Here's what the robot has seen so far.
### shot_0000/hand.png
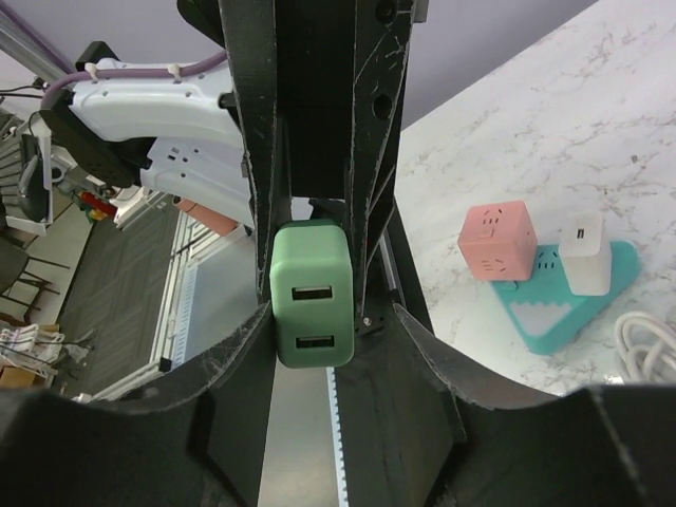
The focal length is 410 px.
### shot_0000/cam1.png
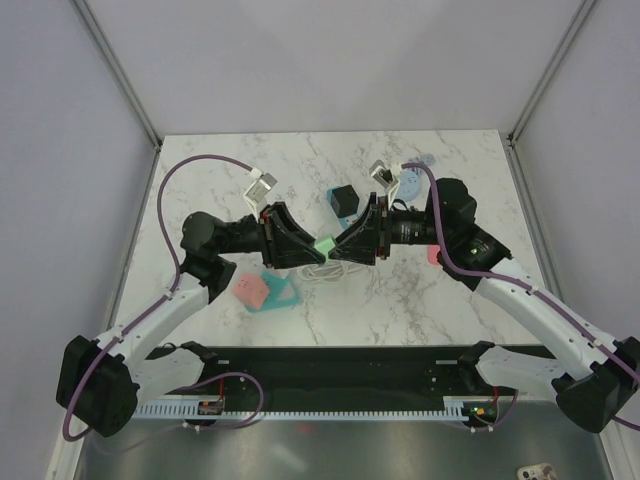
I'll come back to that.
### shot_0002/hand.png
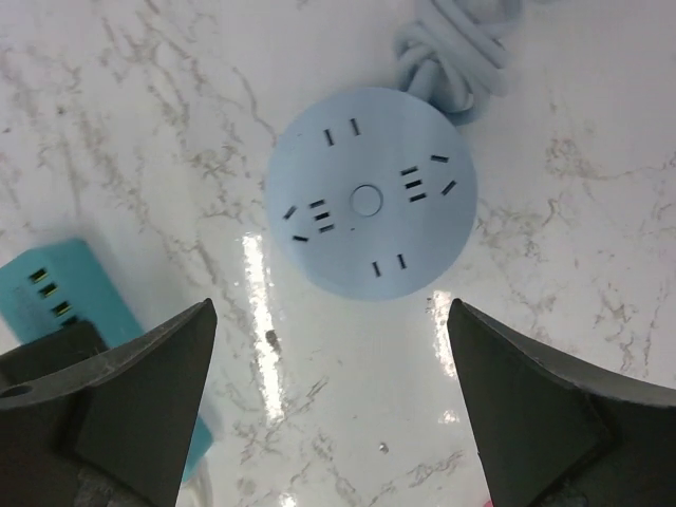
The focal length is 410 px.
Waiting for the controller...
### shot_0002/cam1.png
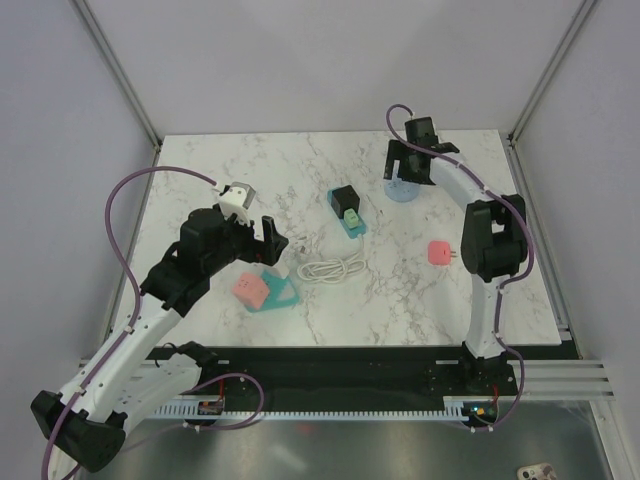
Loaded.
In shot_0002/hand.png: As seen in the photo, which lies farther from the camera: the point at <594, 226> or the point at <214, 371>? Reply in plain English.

Of the point at <594, 226> and the point at <214, 371>, the one farther from the camera is the point at <214, 371>.

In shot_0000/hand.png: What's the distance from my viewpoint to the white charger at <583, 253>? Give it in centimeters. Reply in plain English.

The camera is separated from the white charger at <583, 253> by 34.3 cm.

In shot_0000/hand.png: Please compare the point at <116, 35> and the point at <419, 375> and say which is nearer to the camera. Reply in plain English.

Comparing how far the point at <116, 35> and the point at <419, 375> are from the camera, the nearer is the point at <419, 375>.

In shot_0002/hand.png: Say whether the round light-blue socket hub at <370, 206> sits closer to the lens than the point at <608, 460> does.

No.

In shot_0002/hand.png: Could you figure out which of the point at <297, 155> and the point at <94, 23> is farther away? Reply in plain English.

Depth comparison of the point at <297, 155> and the point at <94, 23>: the farther is the point at <94, 23>.

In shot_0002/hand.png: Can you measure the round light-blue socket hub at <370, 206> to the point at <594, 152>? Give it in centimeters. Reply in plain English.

The round light-blue socket hub at <370, 206> and the point at <594, 152> sit about 11.8 cm from each other.

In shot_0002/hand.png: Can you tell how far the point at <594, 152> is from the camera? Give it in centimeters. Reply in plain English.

In camera coordinates, the point at <594, 152> has a depth of 20.5 cm.

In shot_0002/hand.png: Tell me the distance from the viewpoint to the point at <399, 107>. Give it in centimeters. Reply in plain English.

The picture puts the point at <399, 107> at a depth of 18.0 cm.

